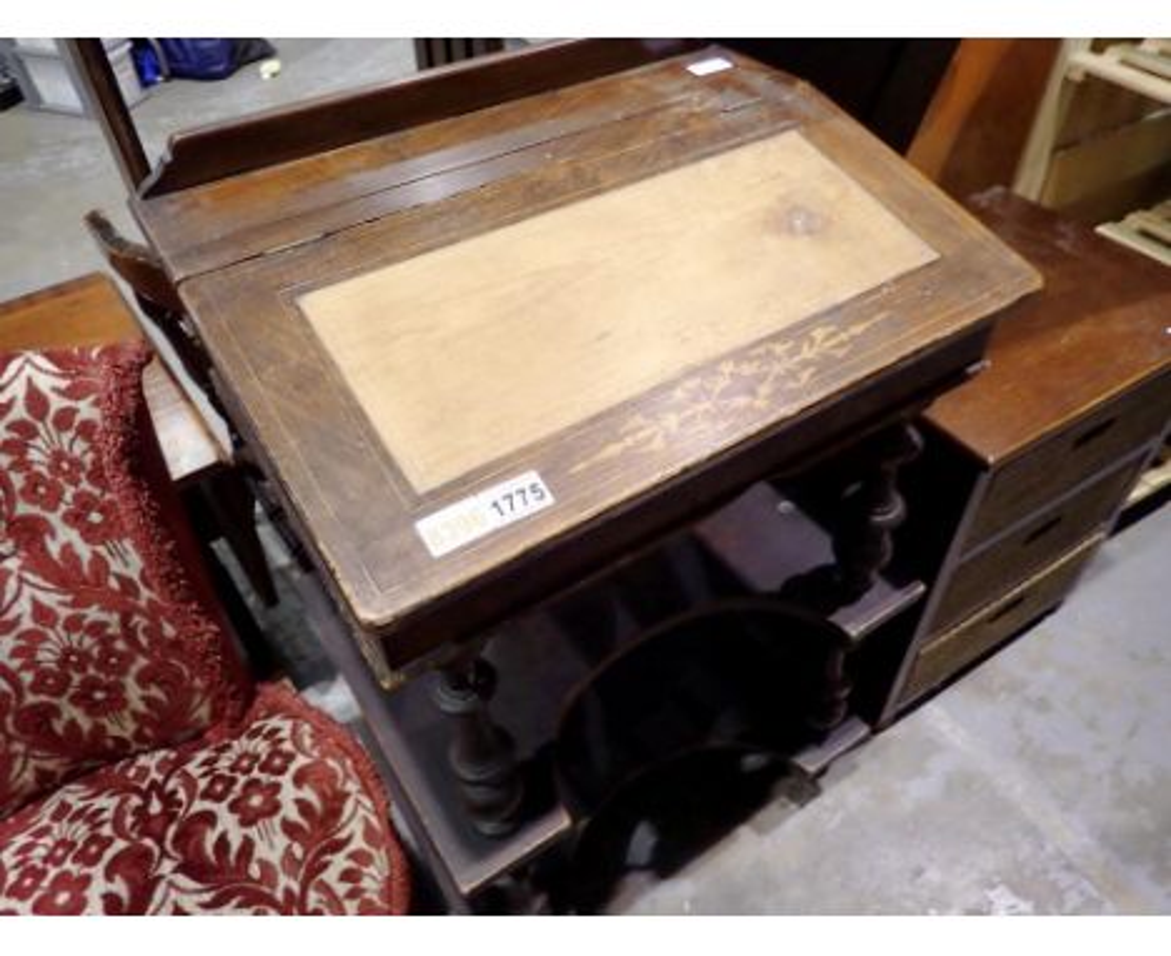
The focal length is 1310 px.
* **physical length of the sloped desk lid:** 21.3 inches
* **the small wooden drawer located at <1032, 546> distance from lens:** 54.7 inches
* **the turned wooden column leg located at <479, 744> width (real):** 2.0 inches
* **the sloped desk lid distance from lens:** 37.4 inches
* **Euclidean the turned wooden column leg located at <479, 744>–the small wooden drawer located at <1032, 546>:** 26.6 inches
